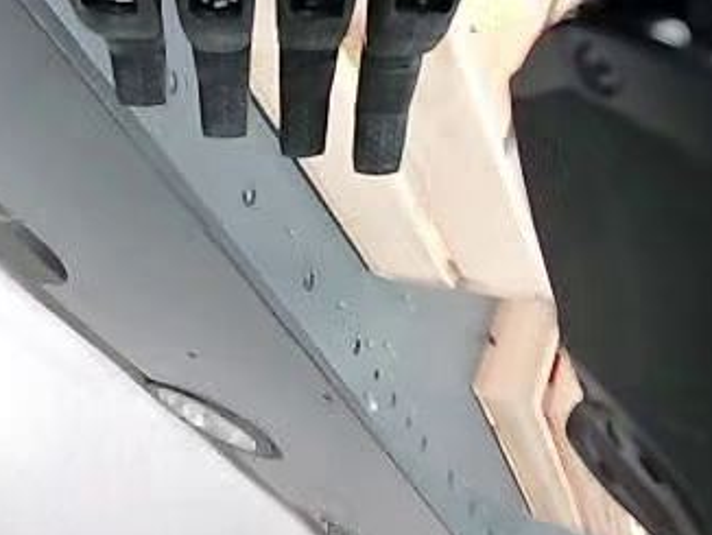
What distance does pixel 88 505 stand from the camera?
81.5 cm

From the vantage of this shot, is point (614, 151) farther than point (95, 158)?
No

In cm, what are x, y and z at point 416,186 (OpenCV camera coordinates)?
(3.6, -5.0, 40.0)

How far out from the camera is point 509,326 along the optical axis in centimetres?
75.7

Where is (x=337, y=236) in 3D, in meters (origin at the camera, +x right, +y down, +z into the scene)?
(-0.013, -0.024, 0.471)

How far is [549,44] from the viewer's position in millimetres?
66

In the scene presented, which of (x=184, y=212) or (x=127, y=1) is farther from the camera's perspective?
(x=184, y=212)

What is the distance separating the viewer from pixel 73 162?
0.355m

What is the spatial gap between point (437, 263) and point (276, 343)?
0.415 ft

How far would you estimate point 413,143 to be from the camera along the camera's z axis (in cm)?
37.0

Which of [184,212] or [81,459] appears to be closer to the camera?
[184,212]

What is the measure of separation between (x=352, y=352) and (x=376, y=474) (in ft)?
0.604

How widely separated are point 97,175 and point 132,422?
1.921 feet

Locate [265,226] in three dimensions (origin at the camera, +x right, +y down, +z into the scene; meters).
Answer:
(-0.055, -0.027, 0.404)

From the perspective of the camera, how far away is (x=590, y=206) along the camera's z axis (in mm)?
74

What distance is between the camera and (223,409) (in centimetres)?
68.8

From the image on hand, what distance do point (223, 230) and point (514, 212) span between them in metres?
0.164

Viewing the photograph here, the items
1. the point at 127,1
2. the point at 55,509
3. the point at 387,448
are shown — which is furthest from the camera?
the point at 55,509

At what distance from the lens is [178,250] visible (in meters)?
0.400

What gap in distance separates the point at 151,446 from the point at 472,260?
0.631 metres

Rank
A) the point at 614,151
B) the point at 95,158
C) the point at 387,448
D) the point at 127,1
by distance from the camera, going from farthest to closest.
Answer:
the point at 387,448 → the point at 95,158 → the point at 127,1 → the point at 614,151

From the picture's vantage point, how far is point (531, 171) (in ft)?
0.257

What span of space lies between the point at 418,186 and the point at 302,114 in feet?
0.867
